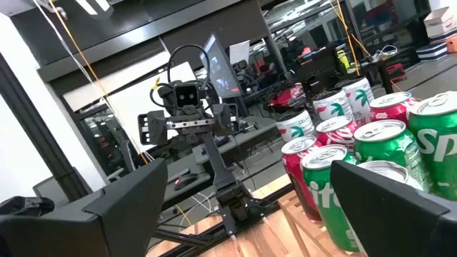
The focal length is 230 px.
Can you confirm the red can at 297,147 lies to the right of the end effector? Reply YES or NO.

YES.

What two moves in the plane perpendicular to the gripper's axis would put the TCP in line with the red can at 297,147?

8 cm right; 9 cm down.

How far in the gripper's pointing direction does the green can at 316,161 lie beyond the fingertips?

15 cm.

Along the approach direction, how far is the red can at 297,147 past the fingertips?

21 cm.

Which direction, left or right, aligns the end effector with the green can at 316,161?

Right.

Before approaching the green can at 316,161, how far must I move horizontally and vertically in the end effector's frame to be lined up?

9 cm right; 8 cm down.

